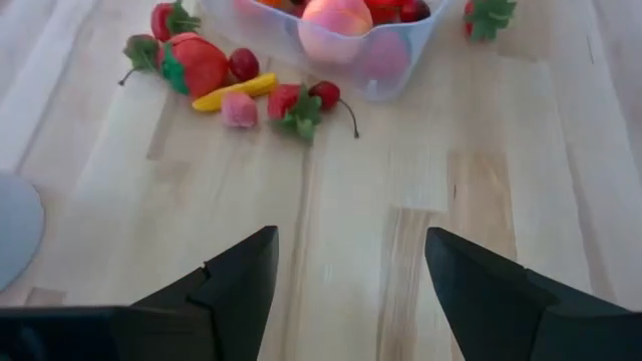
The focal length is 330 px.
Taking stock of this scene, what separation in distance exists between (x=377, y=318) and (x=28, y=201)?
244 mm

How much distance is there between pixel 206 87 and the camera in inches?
9.42

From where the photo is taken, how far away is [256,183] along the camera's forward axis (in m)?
0.230

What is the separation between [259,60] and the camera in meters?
0.270

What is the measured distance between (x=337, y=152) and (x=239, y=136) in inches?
2.95

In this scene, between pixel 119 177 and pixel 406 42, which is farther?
pixel 119 177

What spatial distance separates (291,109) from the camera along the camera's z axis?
22.5cm

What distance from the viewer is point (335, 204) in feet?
0.734

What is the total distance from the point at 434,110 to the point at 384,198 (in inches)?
3.26

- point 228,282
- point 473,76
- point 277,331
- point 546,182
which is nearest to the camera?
point 228,282

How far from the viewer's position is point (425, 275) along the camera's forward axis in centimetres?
20.6

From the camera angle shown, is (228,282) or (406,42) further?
(406,42)

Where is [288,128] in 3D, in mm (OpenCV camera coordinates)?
(-26, -41, 241)

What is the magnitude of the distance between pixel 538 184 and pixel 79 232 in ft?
1.051

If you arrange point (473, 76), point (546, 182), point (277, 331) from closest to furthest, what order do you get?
point (277, 331) → point (546, 182) → point (473, 76)

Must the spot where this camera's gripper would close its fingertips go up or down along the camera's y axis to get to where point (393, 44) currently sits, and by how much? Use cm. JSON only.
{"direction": "up", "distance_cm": 10.7}

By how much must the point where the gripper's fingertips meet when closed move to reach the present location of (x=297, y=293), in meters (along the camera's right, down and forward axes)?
(-0.027, 0.050, 0.095)

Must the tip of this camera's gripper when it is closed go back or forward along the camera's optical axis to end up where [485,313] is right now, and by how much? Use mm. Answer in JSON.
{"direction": "back", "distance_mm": 35}

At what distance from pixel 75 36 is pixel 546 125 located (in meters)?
0.400

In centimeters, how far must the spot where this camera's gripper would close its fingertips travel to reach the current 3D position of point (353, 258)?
10.6

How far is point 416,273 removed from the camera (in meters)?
0.206

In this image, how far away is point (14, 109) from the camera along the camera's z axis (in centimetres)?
25.8

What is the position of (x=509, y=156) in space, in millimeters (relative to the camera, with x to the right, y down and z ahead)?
(134, -19, 234)

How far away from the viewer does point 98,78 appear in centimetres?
26.8

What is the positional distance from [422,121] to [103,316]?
0.241m

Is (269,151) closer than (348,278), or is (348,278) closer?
(348,278)

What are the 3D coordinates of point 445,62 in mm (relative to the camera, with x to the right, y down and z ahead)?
(101, -100, 266)
